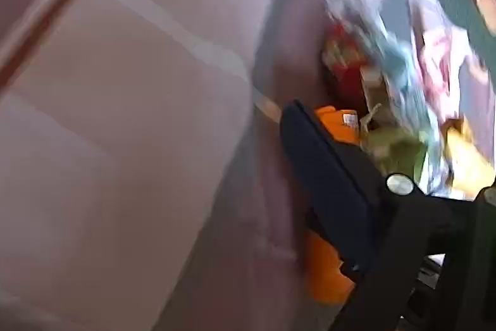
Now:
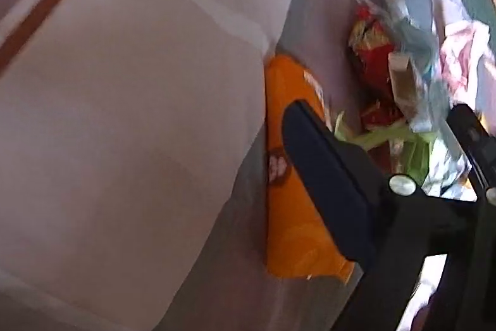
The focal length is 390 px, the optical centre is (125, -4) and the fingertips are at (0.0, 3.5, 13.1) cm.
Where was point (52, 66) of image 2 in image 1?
[37, 101]
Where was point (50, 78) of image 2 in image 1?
[35, 111]
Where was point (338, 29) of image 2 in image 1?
[313, 48]
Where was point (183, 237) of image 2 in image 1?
[168, 251]
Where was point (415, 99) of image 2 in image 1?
[390, 110]
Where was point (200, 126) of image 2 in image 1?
[179, 149]
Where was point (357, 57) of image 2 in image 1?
[332, 74]
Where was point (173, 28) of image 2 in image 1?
[149, 59]
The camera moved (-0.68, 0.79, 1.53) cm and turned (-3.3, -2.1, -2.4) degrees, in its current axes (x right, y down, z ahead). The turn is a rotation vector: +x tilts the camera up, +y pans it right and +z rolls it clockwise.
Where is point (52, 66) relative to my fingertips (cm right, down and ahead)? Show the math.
Match in image 1: (37, 101)
Lens distortion: small
With the camera's turn undone = (37, 101) rotated by (3.3, 2.1, 2.4) degrees = (49, 73)
Disparity in y = 73 - 66 = 7 px, too small to triangulate
Estimated depth ≈ 19.3 cm
Right of the camera ≈ -3.7 cm
Down from the camera ≈ 3.6 cm
From the fingertips = (right, down, depth) - fingertips = (-3.7, 3.6, 19.3) - (0.0, 3.5, 13.1) = (-3.7, 0.1, 6.2) cm
Between the fingers? no
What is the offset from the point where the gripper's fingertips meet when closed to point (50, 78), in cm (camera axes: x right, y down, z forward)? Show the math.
Match in image 1: (35, 111)
Lens distortion: small
With the camera's turn undone = (35, 111) rotated by (3.3, 2.1, 2.4) degrees = (47, 83)
Disparity in y = 83 - 78 = 5 px, too small to triangulate
Estimated depth ≈ 19.0 cm
Right of the camera ≈ -3.8 cm
Down from the camera ≈ 4.1 cm
From the fingertips = (right, down, depth) - fingertips = (-3.8, 4.1, 19.0) - (0.0, 3.5, 13.1) = (-3.8, 0.6, 5.9) cm
Between the fingers? no
